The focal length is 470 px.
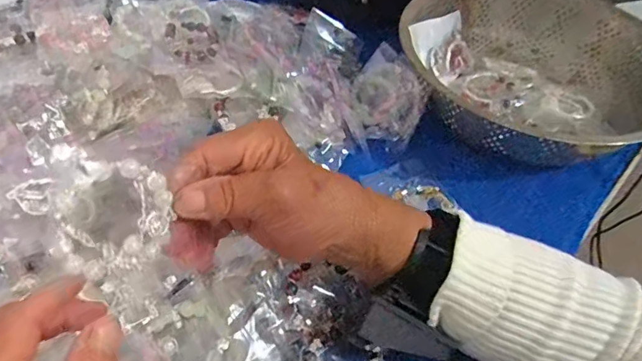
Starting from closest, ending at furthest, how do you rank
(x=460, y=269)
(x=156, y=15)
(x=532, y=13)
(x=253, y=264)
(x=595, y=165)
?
(x=460, y=269) → (x=253, y=264) → (x=595, y=165) → (x=156, y=15) → (x=532, y=13)

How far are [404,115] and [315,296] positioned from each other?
20.6 centimetres

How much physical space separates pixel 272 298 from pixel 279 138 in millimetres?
114

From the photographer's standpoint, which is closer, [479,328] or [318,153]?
[479,328]

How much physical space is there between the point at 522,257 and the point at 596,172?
182 mm

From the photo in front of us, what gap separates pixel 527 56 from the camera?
58.3 cm

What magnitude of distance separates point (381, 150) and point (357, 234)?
19.0 cm

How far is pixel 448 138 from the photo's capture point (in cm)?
45.2

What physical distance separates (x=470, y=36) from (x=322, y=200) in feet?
1.32

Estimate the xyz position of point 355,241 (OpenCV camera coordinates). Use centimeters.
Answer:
(2.1, 3.8, 29.2)

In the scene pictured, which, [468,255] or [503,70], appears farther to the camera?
[503,70]

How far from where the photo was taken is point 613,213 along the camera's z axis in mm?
626

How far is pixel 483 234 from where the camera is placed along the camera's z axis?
30.4cm

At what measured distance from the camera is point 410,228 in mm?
300

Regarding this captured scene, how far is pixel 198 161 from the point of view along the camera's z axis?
25.9 cm

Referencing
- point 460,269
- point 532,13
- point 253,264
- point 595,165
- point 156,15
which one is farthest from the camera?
point 532,13

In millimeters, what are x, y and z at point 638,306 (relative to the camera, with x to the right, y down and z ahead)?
(201, 79, 303)

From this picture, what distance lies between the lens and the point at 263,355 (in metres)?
0.30

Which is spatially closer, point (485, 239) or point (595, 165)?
point (485, 239)

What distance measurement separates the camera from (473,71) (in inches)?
21.49

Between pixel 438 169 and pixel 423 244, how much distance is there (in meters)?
0.18

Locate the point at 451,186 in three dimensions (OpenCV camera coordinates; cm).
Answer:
(12.8, 0.6, 46.7)

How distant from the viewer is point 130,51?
1.439ft
